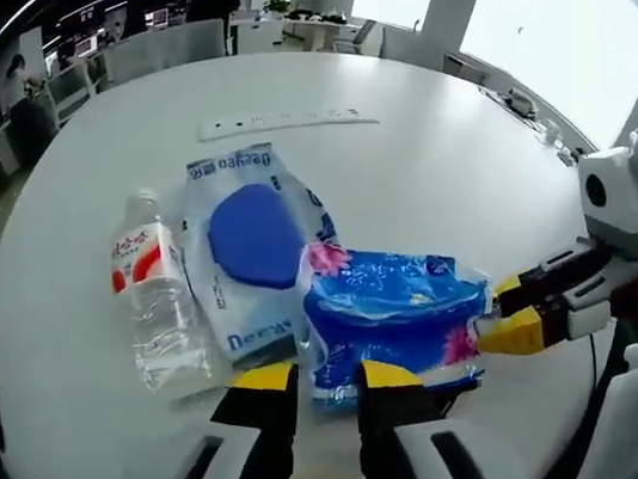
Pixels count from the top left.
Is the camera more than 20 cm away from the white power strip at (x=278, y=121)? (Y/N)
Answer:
Y.
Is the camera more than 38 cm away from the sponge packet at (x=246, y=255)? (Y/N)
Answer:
N.
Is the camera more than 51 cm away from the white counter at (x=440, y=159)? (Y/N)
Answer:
N.
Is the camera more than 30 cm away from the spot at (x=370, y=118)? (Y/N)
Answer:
Y.
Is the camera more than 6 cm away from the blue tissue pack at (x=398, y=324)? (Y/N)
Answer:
Y.
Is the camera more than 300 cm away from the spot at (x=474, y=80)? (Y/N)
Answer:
N.
